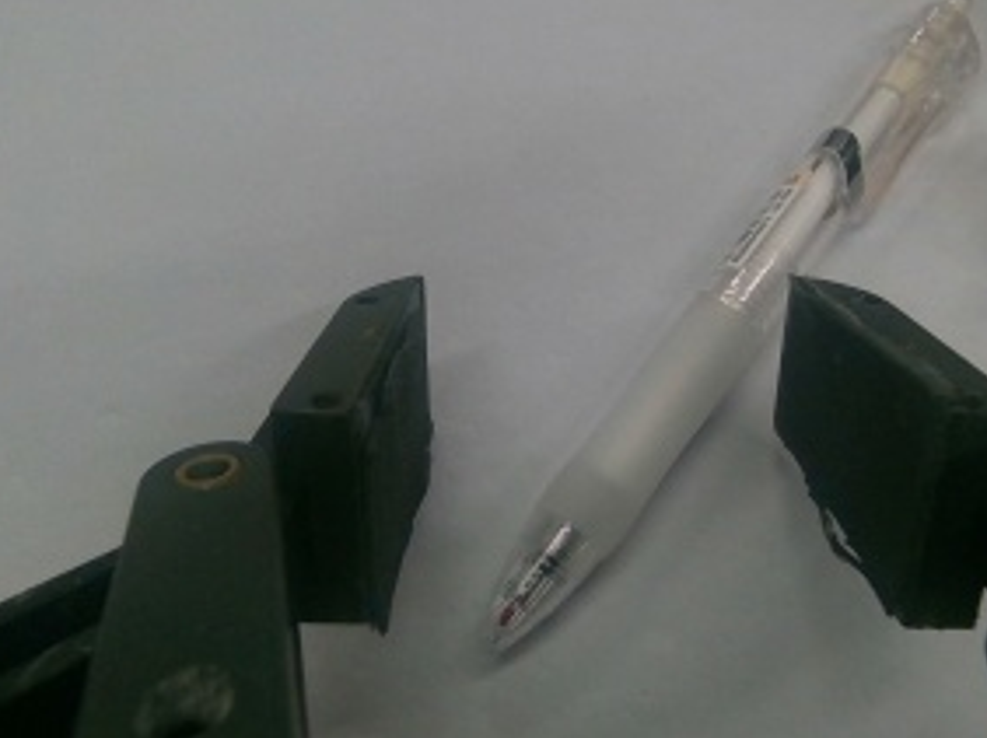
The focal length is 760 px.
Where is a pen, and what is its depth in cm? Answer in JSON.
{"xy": [593, 501], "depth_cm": 10.0}
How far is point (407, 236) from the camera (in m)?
0.124
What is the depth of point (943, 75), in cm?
14.8
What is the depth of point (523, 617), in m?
0.092
